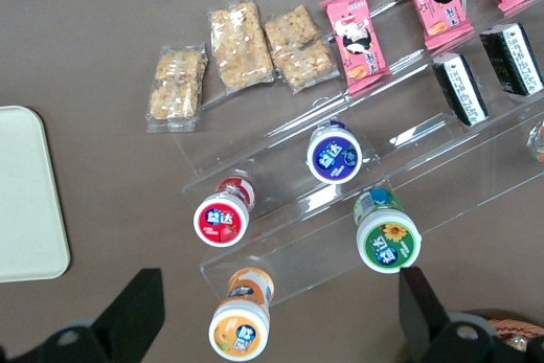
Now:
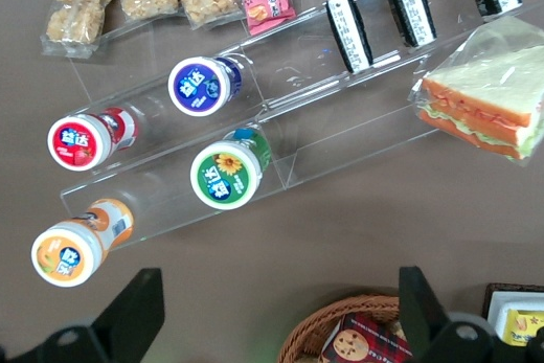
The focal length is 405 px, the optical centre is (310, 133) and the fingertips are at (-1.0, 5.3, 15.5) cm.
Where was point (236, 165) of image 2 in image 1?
[402, 232]
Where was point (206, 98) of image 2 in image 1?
[344, 167]
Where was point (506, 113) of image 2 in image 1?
out of view
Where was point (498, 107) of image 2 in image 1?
out of view
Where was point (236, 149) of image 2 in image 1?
[400, 217]
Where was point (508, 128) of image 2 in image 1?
out of view
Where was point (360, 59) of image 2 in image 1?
[477, 112]
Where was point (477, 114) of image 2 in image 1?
out of view
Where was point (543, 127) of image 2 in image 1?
out of view
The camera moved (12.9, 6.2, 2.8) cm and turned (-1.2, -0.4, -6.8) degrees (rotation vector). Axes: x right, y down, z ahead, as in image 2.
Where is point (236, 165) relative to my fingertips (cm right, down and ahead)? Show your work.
In image 1: (402, 232)
Lens distortion: small
Corrected for the turn = (402, 232) rotated by (1.2, 0.4, 6.8) degrees = (393, 234)
Disparity in x = 393 − 236 = 157 px
Pixels from centre = 393 − 310 = 83 px
Depth = (focal length × move right − pixels from centre × move ahead) / disparity = (405 × 12.9 − 83 × 2.8) / 157 = (5224.5 − 232.4) / 157 = 4992.1 / 157 = 31.8 cm
Right of the camera = (x − centre x) × depth / focal length = (236 − 310) × 31.8 / 405 = -5.8 cm
Down from the camera = (y − centre y) × depth / focal length = (165 − 133) × 31.8 / 405 = 2.5 cm
From the fingertips = (right, down, depth) − fingertips = (-5.8, 2.5, 31.8) − (-1.0, 5.3, 15.5) = (-4.8, -2.8, 16.3) cm
Between the fingers? no
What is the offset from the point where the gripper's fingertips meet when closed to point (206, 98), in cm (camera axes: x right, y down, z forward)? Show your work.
In image 1: (344, 167)
Lens distortion: small
Corrected for the turn = (344, 167) rotated by (1.2, 0.4, 6.8) degrees = (343, 162)
Disparity in x = 343 − 206 = 137 px
Pixels from centre = 343 − 310 = 33 px
Depth = (focal length × move right − pixels from centre × move ahead) / disparity = (405 × 12.9 − 33 × 2.8) / 137 = (5224.5 − 92.4) / 137 = 5132.1 / 137 = 37.5 cm
Right of the camera = (x − centre x) × depth / focal length = (206 − 310) × 37.5 / 405 = -9.6 cm
Down from the camera = (y − centre y) × depth / focal length = (98 − 133) × 37.5 / 405 = -3.2 cm
From the fingertips = (right, down, depth) − fingertips = (-9.6, -3.2, 37.5) − (-1.0, 5.3, 15.5) = (-8.6, -8.5, 22.0) cm
Between the fingers? no
